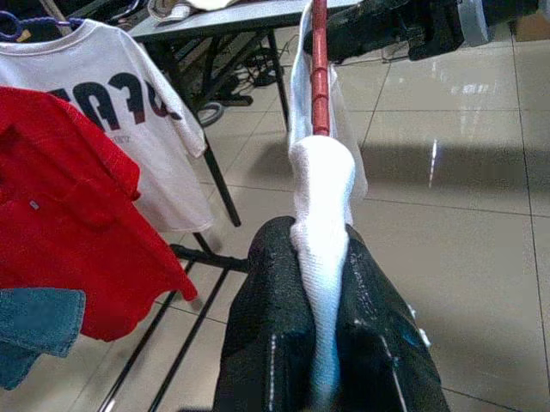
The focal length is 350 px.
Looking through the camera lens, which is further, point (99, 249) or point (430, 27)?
point (99, 249)

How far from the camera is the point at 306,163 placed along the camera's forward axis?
0.272ft

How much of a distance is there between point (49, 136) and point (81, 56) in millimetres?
173

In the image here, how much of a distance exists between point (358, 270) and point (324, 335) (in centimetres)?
1.4

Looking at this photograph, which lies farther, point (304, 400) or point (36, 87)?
point (36, 87)

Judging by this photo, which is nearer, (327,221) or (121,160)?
(327,221)

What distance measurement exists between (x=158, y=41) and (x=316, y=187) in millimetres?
796

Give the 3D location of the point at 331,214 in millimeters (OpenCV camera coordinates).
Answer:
(12, 1, 77)

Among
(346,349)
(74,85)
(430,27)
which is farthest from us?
(74,85)

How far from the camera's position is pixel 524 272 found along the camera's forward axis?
2.954 feet

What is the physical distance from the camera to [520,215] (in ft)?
3.313

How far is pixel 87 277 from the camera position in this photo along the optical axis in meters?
0.728

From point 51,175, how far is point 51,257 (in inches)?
7.05

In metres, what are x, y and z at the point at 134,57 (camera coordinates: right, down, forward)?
(-0.273, -0.290, 0.653)

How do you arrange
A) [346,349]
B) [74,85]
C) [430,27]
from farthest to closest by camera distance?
[74,85]
[430,27]
[346,349]

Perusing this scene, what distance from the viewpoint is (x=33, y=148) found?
54.9 cm

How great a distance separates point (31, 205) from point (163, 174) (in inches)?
11.13

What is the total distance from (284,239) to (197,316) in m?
1.055

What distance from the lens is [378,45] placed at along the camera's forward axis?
25.9cm

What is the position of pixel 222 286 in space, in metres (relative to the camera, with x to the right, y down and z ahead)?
(-0.176, 0.244, 1.095)

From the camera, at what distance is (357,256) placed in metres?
0.070

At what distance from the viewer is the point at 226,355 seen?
63mm

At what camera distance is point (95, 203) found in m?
0.644
